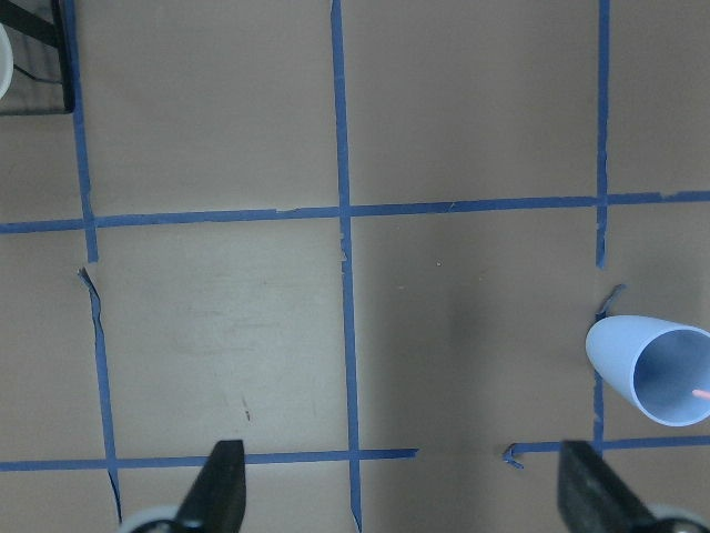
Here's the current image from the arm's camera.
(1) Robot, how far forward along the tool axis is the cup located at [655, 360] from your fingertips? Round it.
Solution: 30 centimetres
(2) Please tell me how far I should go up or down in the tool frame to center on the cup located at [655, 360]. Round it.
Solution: 6 centimetres down
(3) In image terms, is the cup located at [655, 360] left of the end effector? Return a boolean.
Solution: false
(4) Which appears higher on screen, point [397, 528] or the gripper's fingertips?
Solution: the gripper's fingertips
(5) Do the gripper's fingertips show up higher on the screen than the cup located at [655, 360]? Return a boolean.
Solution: false
